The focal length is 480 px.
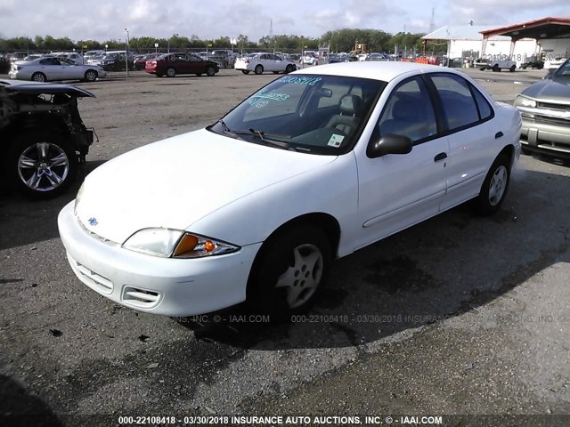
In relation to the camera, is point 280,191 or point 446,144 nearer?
point 280,191

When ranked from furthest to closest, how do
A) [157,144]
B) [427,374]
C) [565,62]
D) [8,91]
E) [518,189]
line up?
[565,62]
[518,189]
[8,91]
[157,144]
[427,374]

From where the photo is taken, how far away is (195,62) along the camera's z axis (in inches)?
1180

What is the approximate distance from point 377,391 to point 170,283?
1281 mm

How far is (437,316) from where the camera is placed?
11.2 feet

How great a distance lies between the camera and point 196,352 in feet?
9.71

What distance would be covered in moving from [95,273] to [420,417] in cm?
201

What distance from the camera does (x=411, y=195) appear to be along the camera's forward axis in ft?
12.6

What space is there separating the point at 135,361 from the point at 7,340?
871 millimetres

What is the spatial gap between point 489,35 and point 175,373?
2098 inches

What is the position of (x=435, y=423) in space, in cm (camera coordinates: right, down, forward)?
(77, 108, 248)

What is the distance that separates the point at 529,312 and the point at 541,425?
118cm

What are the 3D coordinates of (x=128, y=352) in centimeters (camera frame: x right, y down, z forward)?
(-95, 85, 295)

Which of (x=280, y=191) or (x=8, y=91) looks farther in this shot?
(x=8, y=91)

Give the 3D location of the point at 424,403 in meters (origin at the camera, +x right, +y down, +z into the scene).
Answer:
(0.75, 1.02, 2.59)

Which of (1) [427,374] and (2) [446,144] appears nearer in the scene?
(1) [427,374]

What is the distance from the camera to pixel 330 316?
3.38m

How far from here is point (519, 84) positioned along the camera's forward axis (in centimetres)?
2420

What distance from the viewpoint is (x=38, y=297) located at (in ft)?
11.6

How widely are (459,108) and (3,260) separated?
4257 millimetres

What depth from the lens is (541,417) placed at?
2.52m

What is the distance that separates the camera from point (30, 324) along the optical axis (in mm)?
3211

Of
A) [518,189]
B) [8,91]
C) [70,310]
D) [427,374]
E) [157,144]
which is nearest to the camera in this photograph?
[427,374]
